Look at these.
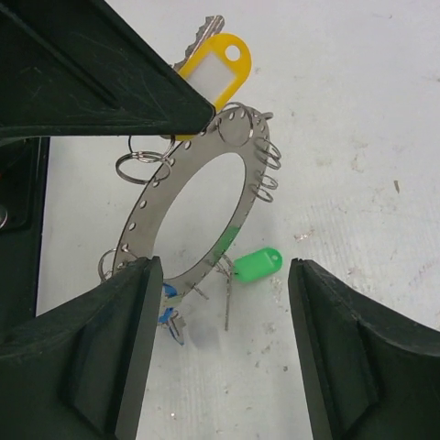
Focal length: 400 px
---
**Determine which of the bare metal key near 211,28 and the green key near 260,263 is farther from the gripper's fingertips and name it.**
green key

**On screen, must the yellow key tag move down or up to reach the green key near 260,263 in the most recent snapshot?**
down

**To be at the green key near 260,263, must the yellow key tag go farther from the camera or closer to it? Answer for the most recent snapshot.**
farther

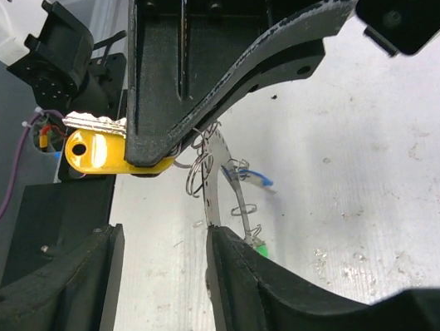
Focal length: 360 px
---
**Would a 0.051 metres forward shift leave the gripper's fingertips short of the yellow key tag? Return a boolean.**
false

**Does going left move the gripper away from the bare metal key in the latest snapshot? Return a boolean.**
false

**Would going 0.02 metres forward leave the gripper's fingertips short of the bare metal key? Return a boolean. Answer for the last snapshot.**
true

